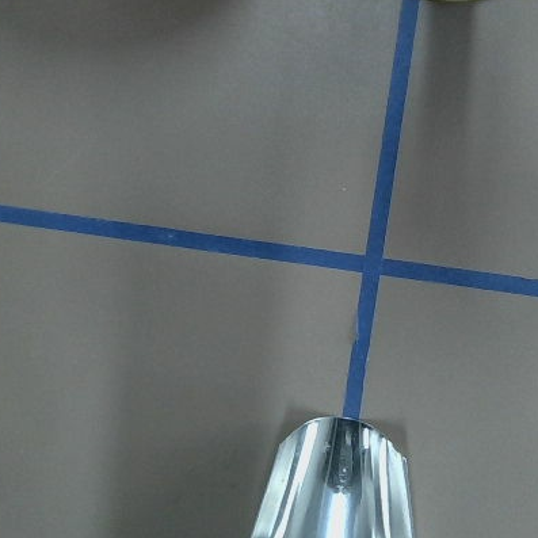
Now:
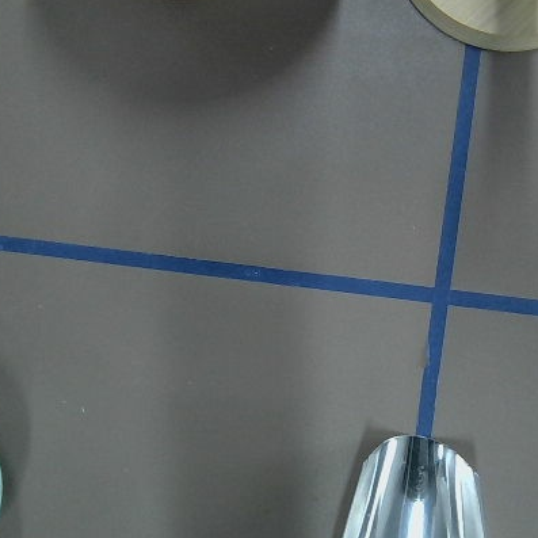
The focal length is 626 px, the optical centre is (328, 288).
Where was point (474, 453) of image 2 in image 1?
[406, 436]
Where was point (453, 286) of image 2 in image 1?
[385, 255]
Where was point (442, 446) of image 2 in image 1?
[368, 429]
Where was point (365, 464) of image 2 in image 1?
[281, 447]
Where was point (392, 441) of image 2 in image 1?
[313, 422]
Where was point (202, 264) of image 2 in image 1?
[111, 226]
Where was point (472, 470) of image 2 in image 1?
[400, 455]
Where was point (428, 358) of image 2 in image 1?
[357, 332]
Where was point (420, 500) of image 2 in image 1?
[343, 488]
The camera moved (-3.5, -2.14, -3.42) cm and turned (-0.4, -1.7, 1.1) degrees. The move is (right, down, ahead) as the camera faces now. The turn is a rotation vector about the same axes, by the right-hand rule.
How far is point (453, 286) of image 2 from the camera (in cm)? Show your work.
Same point in image 1: (385, 255)
Lens distortion: small
Without the rotation = (385, 255) rotated by (0.4, 1.7, -1.1) degrees = (403, 249)
Disparity in x = 403 - 453 = -50 px
Pixels from centre = 403 - 328 = 75 px
Depth = (focal length * move right - pixels from centre * move ahead) / disparity = (626 * (-3.5) - 75 * (-3.42)) / (-50) = (-2191 - (-256.5)) / (-50) = -1934.5 / (-50) = 38.7 cm
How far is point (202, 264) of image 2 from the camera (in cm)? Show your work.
Same point in image 1: (111, 226)
Lens distortion: small
Without the rotation = (111, 226) rotated by (0.4, 1.7, -1.1) degrees = (130, 226)
Disparity in x = 130 - 202 = -72 px
Pixels from centre = 130 - 328 = -198 px
Depth = (focal length * move right - pixels from centre * move ahead) / disparity = (626 * (-3.5) - (-198) * (-3.42)) / (-72) = (-2191 - 677.16) / (-72) = -2868.16 / (-72) = 39.8 cm
